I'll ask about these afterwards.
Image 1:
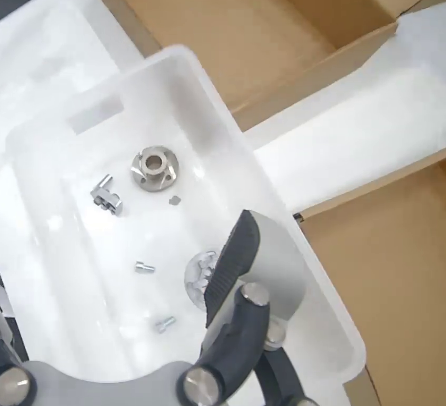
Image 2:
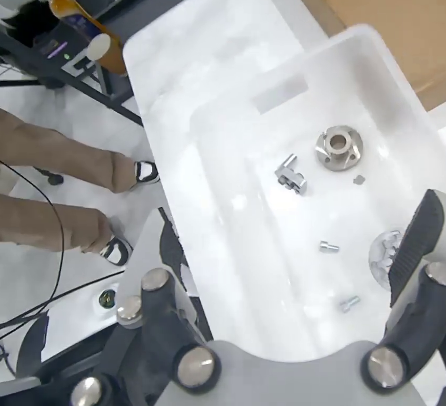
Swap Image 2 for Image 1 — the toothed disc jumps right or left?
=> Left
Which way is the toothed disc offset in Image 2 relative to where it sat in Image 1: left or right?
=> Right
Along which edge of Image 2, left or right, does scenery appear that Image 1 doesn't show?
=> Left
